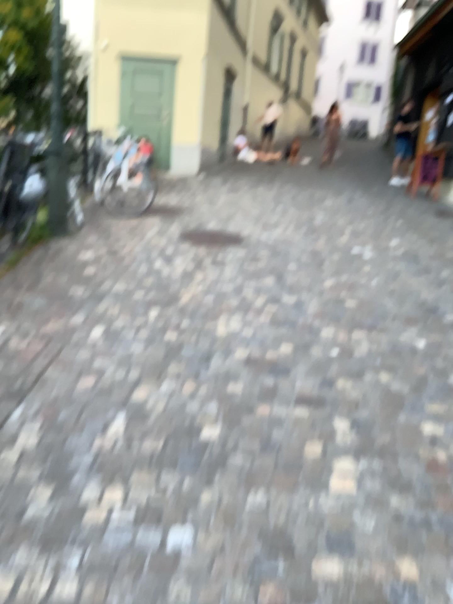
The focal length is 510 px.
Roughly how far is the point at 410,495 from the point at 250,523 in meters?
0.66

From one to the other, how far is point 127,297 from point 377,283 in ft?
7.69

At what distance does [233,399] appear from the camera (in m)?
2.59

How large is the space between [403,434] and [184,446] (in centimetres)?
102

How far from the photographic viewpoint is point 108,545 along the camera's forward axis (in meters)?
1.65

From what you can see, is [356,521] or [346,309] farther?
[346,309]

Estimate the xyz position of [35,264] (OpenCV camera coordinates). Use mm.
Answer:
(-1687, -276, 4527)

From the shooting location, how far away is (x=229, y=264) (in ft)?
16.3

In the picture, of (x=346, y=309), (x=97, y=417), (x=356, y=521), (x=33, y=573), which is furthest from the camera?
(x=346, y=309)

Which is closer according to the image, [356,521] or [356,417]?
[356,521]

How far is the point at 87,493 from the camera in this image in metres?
1.87

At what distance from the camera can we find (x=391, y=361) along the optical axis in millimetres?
3145

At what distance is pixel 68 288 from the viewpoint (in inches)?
158

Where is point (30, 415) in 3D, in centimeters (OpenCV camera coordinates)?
(-89, 55, 234)

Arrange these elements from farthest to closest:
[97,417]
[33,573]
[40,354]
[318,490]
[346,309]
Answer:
[346,309], [40,354], [97,417], [318,490], [33,573]

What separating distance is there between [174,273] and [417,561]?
3247mm

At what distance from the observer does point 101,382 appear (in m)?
2.66

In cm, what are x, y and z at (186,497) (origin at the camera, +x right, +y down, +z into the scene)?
(-14, 75, 189)

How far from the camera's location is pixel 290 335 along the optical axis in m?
3.44

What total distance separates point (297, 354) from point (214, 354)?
0.52m

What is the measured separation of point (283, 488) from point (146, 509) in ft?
1.74

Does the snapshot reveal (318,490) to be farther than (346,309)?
No

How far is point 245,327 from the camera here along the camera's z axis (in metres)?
3.49
